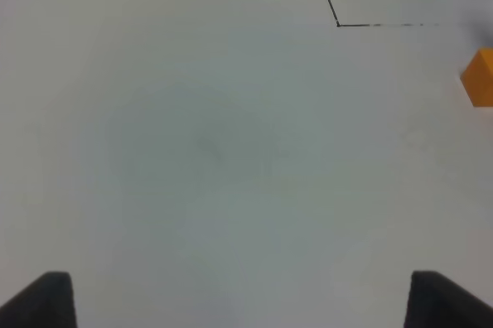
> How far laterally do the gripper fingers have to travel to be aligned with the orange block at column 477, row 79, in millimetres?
That's 233 mm right.
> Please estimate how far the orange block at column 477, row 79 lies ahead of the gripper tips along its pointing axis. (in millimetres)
374 mm forward.
